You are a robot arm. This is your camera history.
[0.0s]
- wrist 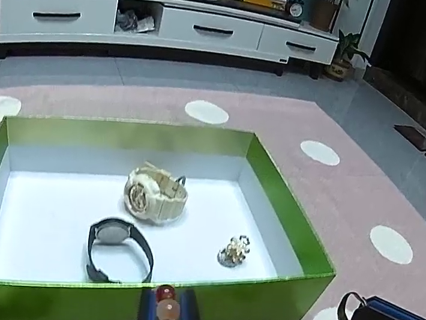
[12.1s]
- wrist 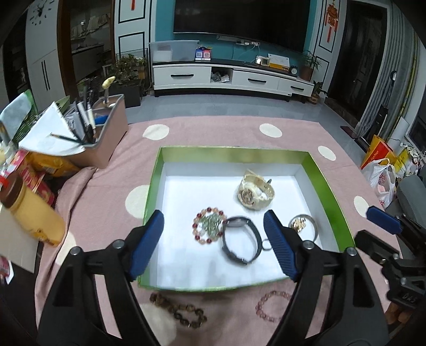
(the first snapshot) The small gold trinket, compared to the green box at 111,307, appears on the right side in the image.
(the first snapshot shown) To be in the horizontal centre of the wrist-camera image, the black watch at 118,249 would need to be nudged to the right.
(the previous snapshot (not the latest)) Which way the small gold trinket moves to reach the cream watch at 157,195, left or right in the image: left.
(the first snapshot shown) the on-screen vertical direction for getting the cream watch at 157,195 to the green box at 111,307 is down
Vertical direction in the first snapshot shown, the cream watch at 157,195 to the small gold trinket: down.
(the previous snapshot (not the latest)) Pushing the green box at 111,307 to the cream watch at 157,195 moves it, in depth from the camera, farther
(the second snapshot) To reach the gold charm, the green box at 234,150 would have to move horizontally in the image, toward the right.
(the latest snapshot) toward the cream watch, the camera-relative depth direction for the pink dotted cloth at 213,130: closer
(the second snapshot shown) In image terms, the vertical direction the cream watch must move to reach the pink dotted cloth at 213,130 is up.
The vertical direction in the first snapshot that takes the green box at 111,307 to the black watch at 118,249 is up.
